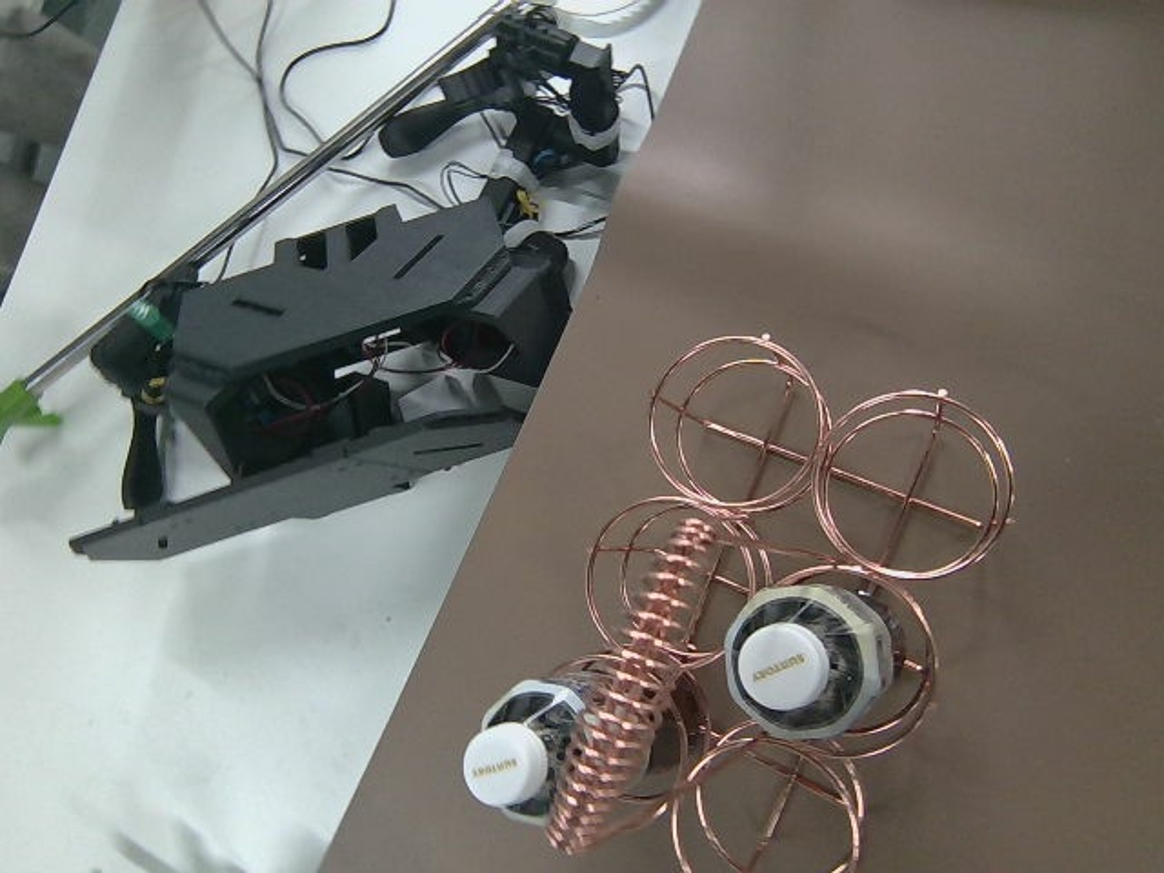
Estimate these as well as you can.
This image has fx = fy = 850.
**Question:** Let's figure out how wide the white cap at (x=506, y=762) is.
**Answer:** approximately 3.5 cm

